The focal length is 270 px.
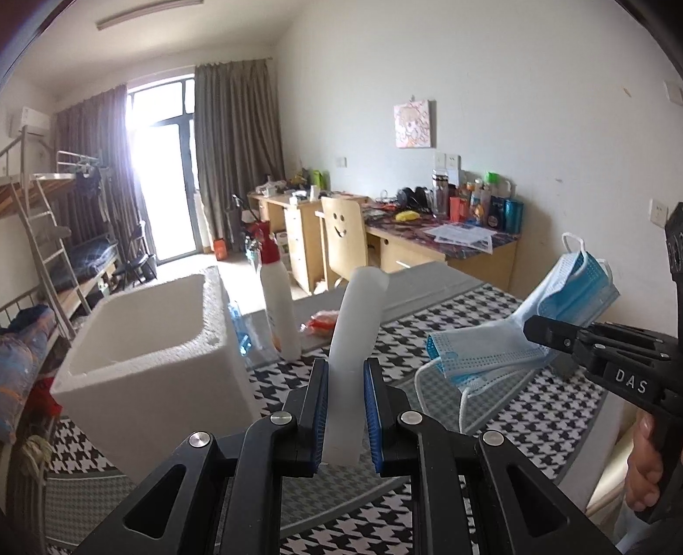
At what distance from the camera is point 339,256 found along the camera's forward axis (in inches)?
54.61

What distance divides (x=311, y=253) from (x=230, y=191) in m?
2.10

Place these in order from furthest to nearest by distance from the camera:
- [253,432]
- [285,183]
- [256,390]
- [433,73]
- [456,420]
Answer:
[285,183], [433,73], [256,390], [456,420], [253,432]

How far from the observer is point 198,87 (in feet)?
8.29

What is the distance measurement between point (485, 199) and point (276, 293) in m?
1.11

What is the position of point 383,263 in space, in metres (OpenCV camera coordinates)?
(0.176, -0.059, 1.117)

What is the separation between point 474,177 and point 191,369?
1399 millimetres

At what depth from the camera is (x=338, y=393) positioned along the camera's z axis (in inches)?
4.52

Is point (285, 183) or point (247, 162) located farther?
point (247, 162)

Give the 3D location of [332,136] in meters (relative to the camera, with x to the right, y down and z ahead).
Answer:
(-0.085, -1.304, 2.233)

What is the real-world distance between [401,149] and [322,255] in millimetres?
950

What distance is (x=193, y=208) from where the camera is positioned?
10.631ft

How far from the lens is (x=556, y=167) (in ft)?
2.56

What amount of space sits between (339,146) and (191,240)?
248.5 cm

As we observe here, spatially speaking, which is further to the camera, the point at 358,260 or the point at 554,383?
the point at 358,260

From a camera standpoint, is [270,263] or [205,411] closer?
[205,411]

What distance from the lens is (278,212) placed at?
2.53m

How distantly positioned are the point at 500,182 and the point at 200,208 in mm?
3516

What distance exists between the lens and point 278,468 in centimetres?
6.0

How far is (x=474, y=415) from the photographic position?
0.26 metres

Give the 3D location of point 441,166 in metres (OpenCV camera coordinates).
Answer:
(0.549, -0.625, 1.337)

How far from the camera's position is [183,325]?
0.28 metres

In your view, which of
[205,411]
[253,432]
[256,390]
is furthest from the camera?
[256,390]
